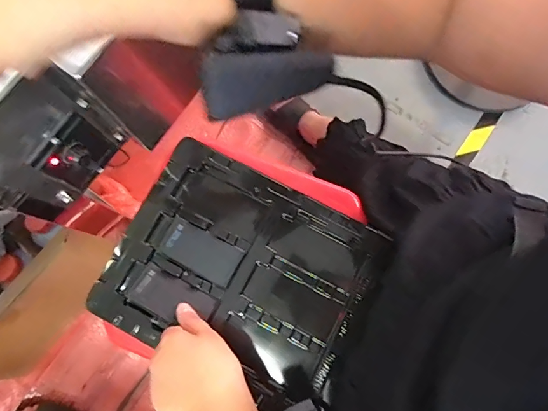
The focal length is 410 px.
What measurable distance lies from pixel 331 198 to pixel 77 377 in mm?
790

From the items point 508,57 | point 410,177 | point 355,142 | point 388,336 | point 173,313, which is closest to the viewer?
point 508,57

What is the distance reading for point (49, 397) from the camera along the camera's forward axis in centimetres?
92.8

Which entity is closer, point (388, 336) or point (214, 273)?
point (388, 336)

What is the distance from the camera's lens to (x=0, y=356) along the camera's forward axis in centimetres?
76.2

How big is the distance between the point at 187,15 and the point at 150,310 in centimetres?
31.5

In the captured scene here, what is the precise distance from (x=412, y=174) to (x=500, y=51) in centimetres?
33.6

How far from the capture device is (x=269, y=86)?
211 mm

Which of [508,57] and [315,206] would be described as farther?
[315,206]

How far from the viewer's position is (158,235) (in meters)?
0.452

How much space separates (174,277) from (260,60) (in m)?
0.300

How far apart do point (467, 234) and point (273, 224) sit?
196mm

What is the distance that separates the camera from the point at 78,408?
3.086ft

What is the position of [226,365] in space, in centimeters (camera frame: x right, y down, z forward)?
(-4.2, 13.8, 35.6)

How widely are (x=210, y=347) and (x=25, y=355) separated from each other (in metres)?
0.648

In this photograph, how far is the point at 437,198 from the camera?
1.560 ft

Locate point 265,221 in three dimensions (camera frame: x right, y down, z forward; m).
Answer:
(-0.010, 0.018, 0.462)

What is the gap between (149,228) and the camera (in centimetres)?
45.2

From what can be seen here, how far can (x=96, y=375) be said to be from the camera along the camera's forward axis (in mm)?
975

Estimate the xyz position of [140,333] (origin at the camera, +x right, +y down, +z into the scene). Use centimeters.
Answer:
(-14.5, 13.9, 44.6)

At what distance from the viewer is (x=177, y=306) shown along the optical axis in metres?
0.425

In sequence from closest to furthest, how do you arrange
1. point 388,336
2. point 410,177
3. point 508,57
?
point 508,57
point 388,336
point 410,177

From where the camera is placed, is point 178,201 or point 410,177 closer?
point 178,201
